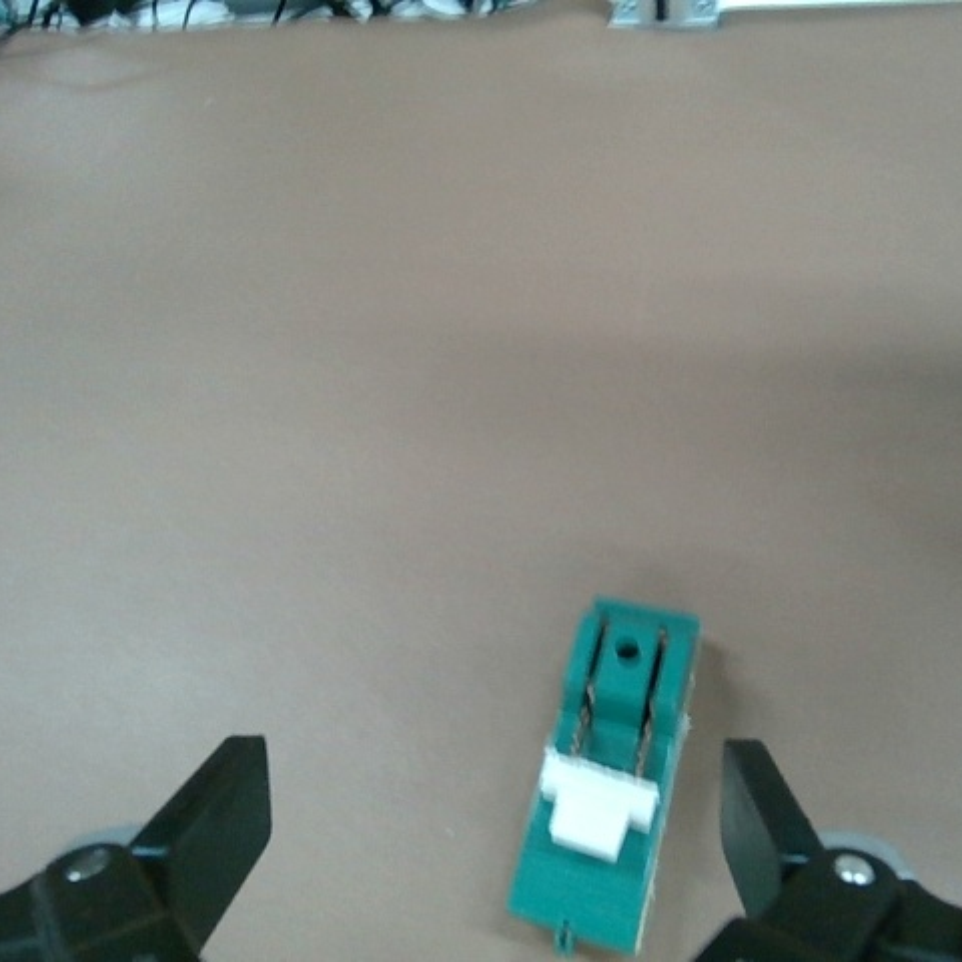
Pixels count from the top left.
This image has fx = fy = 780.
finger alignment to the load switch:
right by 3.3 cm and down by 4.3 cm
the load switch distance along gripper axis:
8.5 cm
